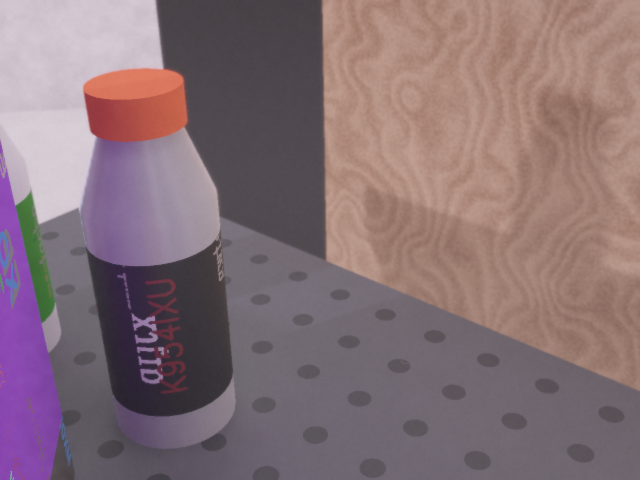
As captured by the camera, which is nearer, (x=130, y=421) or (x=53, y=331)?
(x=130, y=421)

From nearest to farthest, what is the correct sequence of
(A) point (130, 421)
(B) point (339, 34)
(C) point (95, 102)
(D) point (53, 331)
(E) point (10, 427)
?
(E) point (10, 427) → (C) point (95, 102) → (A) point (130, 421) → (D) point (53, 331) → (B) point (339, 34)

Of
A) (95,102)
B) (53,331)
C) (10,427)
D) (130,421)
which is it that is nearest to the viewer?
(10,427)

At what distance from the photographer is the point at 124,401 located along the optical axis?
286 millimetres

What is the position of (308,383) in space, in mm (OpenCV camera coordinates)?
(-5, 56, 321)

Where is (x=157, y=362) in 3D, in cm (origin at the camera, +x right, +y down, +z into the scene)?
(-5.4, 4.1, 27.2)

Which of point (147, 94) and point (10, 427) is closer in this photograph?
point (10, 427)

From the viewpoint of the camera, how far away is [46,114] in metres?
2.371

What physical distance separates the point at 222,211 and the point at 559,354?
3.708 ft

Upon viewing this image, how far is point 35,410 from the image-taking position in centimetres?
23.2

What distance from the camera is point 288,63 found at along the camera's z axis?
4.438 ft

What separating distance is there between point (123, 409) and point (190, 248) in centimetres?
7.2

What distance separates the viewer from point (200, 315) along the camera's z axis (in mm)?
270

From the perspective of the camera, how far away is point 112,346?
0.903 ft

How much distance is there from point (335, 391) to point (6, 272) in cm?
14.4

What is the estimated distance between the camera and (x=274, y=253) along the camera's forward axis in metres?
0.410

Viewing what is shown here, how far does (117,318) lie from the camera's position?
0.266 metres

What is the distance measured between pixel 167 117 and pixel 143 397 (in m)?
0.099

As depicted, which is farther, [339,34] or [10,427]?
[339,34]

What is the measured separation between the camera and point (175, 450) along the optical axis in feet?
0.950

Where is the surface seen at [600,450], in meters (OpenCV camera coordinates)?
(0.098, 0.074, 0.286)

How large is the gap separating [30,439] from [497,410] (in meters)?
0.167

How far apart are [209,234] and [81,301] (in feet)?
0.452
